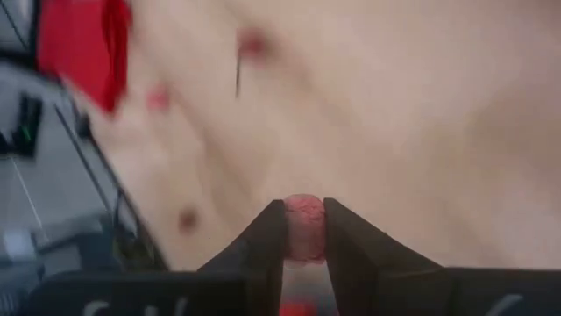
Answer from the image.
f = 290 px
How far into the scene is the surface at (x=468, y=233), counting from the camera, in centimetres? 18.8 centimetres
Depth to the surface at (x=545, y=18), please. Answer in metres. 0.155 metres
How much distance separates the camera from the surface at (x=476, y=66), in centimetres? 17.5 centimetres
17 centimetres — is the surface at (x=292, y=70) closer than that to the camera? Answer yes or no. no
